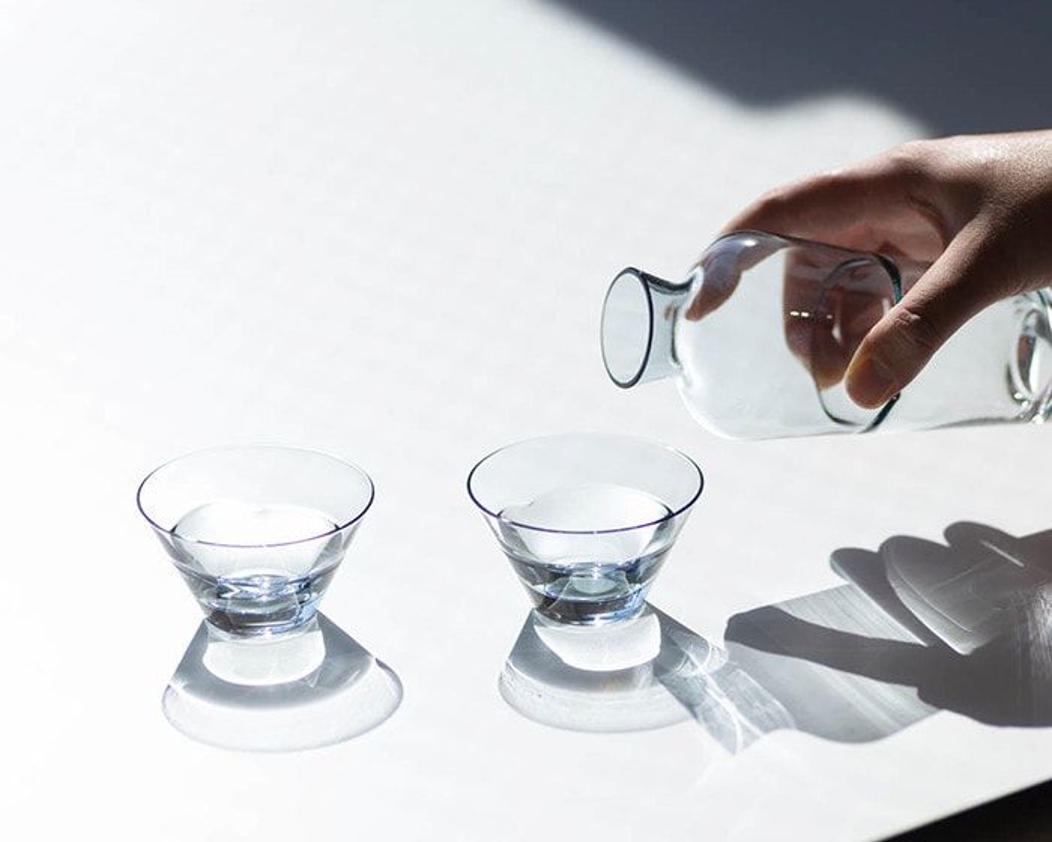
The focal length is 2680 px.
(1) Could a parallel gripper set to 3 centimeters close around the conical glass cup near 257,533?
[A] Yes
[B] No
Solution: B
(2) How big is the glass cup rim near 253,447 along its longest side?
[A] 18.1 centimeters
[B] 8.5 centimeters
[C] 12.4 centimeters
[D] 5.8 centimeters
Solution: B
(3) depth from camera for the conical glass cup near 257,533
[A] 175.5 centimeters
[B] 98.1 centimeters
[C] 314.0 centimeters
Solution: B
